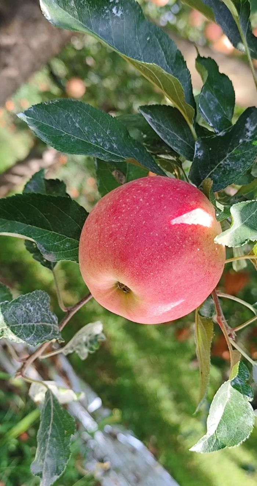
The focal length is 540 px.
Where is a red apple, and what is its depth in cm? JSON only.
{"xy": [152, 250], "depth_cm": 25.3}
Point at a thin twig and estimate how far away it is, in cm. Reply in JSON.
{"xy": [61, 327], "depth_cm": 31.2}
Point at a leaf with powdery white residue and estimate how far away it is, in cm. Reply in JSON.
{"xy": [86, 132], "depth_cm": 28.4}
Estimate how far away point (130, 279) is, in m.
0.258
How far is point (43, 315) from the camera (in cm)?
29.5
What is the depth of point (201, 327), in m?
0.315
